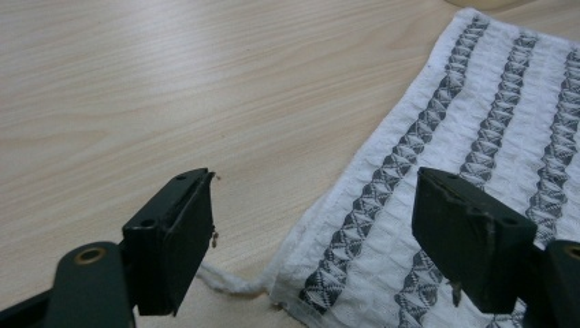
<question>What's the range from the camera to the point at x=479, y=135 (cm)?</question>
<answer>Roughly 16.8 cm.</answer>
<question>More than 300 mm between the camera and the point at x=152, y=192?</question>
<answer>No.</answer>
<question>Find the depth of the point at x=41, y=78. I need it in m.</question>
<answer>Roughly 0.191 m.</answer>
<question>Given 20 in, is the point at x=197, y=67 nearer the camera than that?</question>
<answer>Yes.</answer>
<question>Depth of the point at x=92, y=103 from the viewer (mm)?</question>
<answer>Roughly 180 mm.</answer>
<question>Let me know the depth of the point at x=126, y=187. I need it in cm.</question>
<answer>Roughly 14.9 cm.</answer>
